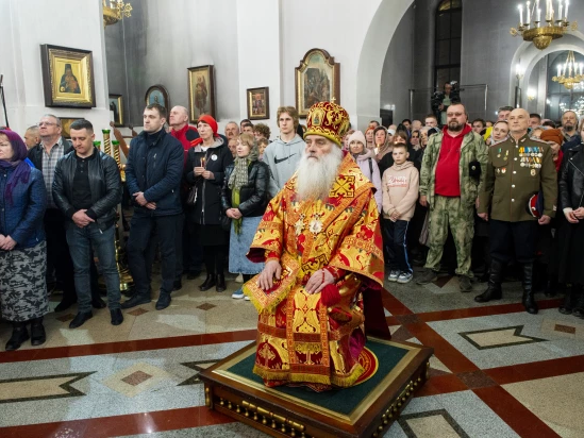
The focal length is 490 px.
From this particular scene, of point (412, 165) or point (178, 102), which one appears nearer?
point (412, 165)

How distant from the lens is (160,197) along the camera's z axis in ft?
14.9

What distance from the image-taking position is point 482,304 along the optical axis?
464cm

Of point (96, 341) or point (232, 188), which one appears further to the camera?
point (232, 188)

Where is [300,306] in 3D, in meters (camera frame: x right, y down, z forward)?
(0.05, 0.47, 2.63)

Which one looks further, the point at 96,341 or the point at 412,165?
the point at 412,165

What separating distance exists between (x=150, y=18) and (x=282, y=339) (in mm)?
11181

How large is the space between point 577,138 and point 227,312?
4.83m

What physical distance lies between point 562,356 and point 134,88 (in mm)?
11674

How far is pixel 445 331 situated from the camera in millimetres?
4000

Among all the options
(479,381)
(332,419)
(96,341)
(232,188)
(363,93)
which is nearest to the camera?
(332,419)

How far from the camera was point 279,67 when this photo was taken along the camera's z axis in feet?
29.5

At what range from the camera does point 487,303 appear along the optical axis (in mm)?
4673

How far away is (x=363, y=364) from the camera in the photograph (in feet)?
9.56

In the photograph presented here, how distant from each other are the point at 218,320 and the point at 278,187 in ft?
4.78

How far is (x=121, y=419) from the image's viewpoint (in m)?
2.82

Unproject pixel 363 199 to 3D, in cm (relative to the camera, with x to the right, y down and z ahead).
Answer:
(41, -11, 280)

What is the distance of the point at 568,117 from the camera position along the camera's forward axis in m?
6.77

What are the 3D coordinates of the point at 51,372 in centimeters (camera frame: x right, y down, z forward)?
(-167, 107, 346)

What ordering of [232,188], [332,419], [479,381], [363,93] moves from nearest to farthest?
[332,419] < [479,381] < [232,188] < [363,93]

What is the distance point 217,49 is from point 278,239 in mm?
8569

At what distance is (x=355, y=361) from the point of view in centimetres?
276

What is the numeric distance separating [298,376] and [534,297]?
3.23 m
